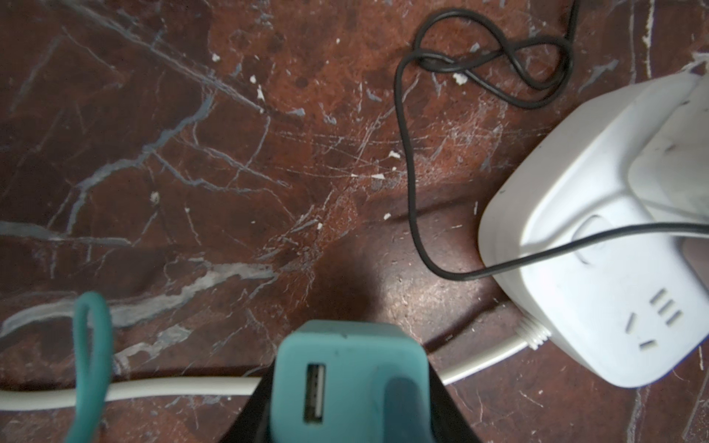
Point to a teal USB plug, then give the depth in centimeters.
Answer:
(345, 379), 6.2 centimeters

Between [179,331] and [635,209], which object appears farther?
[179,331]

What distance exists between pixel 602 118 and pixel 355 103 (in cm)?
9.3

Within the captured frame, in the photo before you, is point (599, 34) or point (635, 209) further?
point (599, 34)

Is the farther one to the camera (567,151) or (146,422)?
(146,422)

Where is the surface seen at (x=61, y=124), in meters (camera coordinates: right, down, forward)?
(-0.113, -0.035, 0.096)

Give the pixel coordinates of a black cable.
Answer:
(410,192)

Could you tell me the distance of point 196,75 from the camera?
9.8 cm

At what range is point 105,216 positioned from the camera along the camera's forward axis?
102mm

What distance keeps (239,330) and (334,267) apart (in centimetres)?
5.1

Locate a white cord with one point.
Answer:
(153,391)

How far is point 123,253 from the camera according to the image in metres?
0.105

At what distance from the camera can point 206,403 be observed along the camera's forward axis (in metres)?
0.118

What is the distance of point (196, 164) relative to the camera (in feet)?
0.337

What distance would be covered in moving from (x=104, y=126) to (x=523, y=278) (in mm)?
170

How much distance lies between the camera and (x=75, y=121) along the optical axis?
9.6 centimetres

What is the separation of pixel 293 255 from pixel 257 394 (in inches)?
2.09

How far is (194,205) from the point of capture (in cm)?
10.5

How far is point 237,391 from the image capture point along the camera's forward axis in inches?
4.39

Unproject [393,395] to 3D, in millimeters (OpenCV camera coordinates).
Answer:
(10, 41, 62)
